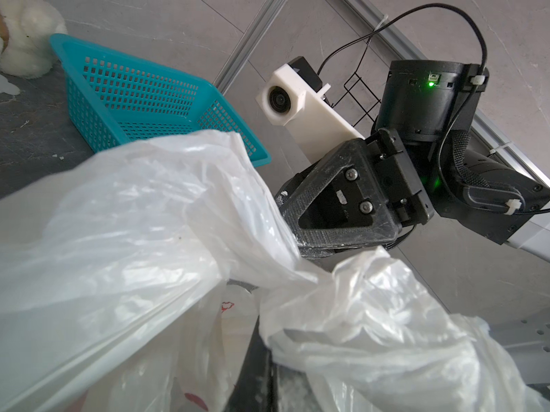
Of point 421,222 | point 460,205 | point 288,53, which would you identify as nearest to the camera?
point 421,222

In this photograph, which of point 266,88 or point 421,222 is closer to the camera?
point 421,222

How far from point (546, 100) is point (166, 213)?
2.481 feet

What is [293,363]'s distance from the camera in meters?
0.068

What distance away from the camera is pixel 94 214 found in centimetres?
5.4

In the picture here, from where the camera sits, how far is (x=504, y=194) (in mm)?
185

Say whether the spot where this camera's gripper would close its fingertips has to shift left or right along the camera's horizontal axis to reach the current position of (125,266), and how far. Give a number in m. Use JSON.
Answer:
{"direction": "left", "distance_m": 0.037}

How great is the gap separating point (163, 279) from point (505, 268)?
2.556 feet

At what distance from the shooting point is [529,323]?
292 mm

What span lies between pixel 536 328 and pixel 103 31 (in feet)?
2.725

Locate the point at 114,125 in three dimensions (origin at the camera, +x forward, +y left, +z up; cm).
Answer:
(28.1, 19.9, 9.4)

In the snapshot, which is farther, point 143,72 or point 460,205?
point 143,72

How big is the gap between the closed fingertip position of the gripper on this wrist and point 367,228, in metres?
0.077

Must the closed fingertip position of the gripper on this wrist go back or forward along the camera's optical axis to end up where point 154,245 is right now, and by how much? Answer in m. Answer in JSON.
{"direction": "back", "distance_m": 0.035}

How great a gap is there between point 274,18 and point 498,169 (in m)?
0.735

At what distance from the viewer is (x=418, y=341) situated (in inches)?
2.57

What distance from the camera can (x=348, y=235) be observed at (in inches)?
5.22

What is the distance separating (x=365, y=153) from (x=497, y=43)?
2.037 feet

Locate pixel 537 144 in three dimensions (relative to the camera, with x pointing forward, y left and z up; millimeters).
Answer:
(497, -566, 125)

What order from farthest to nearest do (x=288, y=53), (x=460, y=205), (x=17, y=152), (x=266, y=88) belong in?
1. (x=288, y=53)
2. (x=17, y=152)
3. (x=460, y=205)
4. (x=266, y=88)

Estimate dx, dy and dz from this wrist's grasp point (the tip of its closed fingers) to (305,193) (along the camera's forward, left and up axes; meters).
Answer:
(0.036, -0.018, 0.054)

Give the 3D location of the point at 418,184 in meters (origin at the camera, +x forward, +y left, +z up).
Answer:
(0.148, -0.091, 0.013)

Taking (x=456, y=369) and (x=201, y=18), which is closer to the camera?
(x=456, y=369)

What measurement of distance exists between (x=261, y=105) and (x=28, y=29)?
1.246 ft

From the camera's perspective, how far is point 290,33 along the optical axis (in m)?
0.675

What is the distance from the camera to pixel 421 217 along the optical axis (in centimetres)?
14.5

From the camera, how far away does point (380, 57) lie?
1.926ft
